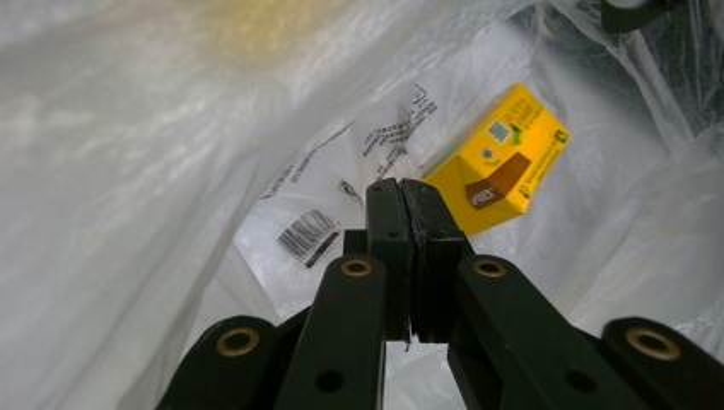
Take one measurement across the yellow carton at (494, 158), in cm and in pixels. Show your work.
Actual size ~ 4.0 cm
Endpoints: (469, 133), (532, 195)
Apparent size = sqrt((532 - 469)**2 + (195 - 133)**2) = 88 px
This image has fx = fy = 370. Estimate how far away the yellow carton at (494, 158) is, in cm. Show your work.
Depth = focal length * actual size / apparent size = 370 * 4.0 / 88 = 16.8 cm
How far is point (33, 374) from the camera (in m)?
0.18
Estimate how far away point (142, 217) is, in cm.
21.8
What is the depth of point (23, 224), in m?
0.20
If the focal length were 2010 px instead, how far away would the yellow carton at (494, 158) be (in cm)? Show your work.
Depth = focal length * actual size / apparent size = 2010 * 4.0 / 88 = 91.4 cm
